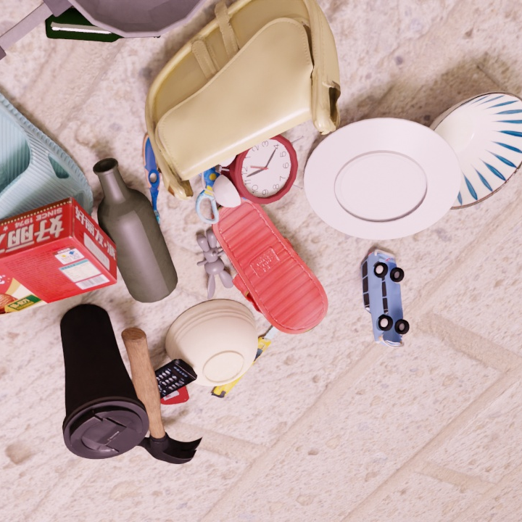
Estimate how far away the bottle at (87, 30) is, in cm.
71.5
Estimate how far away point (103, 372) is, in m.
0.837
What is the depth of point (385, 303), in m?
1.006
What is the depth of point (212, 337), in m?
0.997
